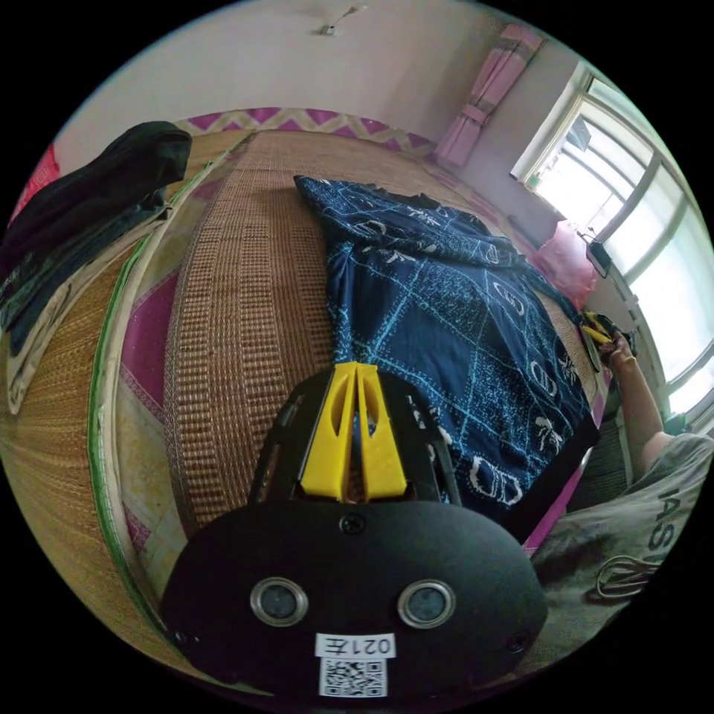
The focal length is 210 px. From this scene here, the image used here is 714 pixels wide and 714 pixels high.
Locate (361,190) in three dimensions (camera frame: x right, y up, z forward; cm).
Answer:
(0.4, 35.5, 34.4)

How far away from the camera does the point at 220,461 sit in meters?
0.125

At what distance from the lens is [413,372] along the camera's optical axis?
0.644 feet

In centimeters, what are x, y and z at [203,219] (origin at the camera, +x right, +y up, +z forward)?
(-23.3, 21.6, 21.4)

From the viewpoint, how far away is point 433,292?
24.9 cm

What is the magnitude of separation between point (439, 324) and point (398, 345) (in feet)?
0.220

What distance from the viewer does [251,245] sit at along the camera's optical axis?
0.697ft

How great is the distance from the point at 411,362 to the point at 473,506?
155 millimetres

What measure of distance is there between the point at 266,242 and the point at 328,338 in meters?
0.157

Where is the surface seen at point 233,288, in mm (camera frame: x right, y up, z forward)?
(-129, 77, 184)

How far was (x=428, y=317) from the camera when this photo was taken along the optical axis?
0.231 m

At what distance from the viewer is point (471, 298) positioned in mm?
266

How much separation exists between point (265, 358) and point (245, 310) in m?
0.055

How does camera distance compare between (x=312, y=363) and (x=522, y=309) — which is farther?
(x=522, y=309)

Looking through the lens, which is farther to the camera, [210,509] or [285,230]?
[285,230]

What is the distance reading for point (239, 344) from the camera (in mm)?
165

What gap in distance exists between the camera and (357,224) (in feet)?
0.888

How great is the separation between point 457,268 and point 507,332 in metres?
0.127

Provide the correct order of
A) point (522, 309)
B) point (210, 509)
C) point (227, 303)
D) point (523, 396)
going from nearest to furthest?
point (210, 509), point (227, 303), point (523, 396), point (522, 309)

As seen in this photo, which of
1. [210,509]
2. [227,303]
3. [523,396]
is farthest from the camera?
[523,396]

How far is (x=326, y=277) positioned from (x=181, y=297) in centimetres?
16.1

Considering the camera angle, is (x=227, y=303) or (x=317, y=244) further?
(x=317, y=244)

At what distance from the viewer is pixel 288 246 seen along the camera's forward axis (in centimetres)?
22.8
